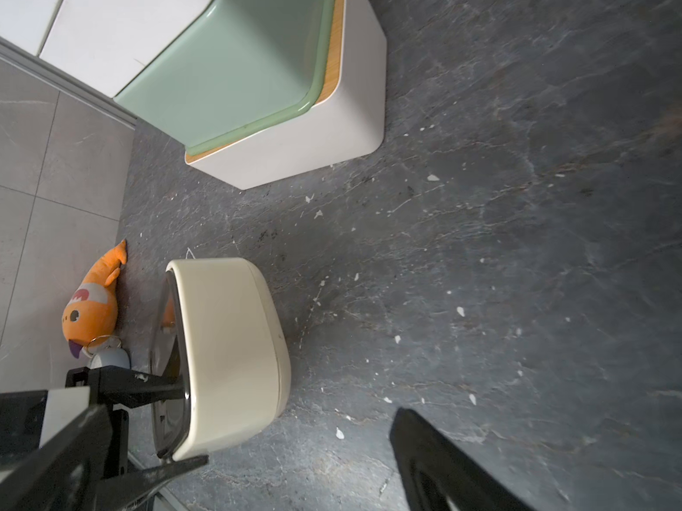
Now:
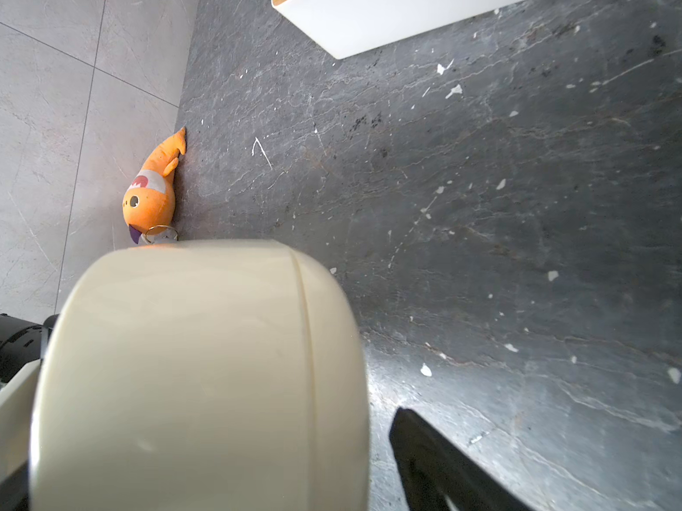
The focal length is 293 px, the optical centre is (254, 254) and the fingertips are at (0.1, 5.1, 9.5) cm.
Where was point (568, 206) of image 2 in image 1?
[394, 289]
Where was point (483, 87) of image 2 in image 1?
[333, 212]
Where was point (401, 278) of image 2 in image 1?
[309, 356]
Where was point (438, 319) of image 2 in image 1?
[340, 386]
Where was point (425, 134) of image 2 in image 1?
[306, 243]
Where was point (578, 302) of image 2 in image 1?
[415, 356]
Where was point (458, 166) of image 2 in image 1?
[330, 265]
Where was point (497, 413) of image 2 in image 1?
[391, 459]
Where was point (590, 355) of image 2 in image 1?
[430, 395]
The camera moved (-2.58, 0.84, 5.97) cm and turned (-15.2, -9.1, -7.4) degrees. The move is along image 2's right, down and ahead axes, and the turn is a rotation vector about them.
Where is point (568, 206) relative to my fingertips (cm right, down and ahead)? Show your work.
Same point in image 1: (394, 289)
Lens distortion: small
Corrected for the turn = (394, 289) rotated by (15.2, 9.1, 7.4) degrees = (454, 233)
Shift in x = 454 − 568 = -114 px
Pixels from centre = 454 − 254 = 200 px
Depth = (focal length × move right − pixels from centre × move ahead) / shift = (293 × (-2.58) − 200 × 5.97) / (-114) = (-755.94 − 1194) / (-114) = -1949.94 / (-114) = 17.1 cm
Right of the camera ≈ 18.4 cm
Down from the camera ≈ -2.6 cm
Offset = (right, down, depth) − fingertips = (18.4, -2.6, 17.1) − (0.1, 5.1, 9.5) = (18.3, -7.7, 7.6) cm
Between the fingers? no
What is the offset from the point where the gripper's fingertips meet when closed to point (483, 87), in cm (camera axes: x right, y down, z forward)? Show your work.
Same point in image 1: (333, 212)
Lens distortion: small
Corrected for the turn = (333, 212) rotated by (15.2, 9.1, 7.4) degrees = (405, 138)
Shift in x = 405 − 483 = -78 px
Pixels from centre = 405 − 254 = 151 px
Depth = (focal length × move right − pixels from centre × move ahead) / shift = (293 × (-2.58) − 151 × 5.97) / (-78) = (-755.94 − 901.47) / (-78) = -1657.41 / (-78) = 21.2 cm
Right of the camera ≈ 16.6 cm
Down from the camera ≈ -11.3 cm
Offset = (right, down, depth) − fingertips = (16.6, -11.3, 21.2) − (0.1, 5.1, 9.5) = (16.5, -16.4, 11.7) cm
Between the fingers? no
